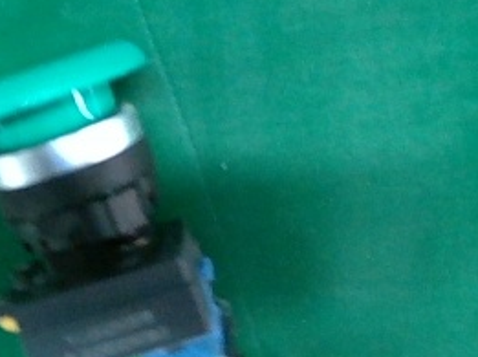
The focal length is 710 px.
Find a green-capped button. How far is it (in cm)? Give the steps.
Location: (59, 97)
Edges: (31, 70), (54, 138)
Span in the image = sqrt((54 - 31)**2 + (138 - 70)**2) = 72 px
Actual span ~ 1.4 cm
Distance from the camera = focal length * actual span / span in the image = 710 * 1.4 / 72 = 13.8 cm
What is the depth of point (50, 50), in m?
0.139
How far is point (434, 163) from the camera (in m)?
0.144
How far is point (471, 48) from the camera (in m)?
0.141
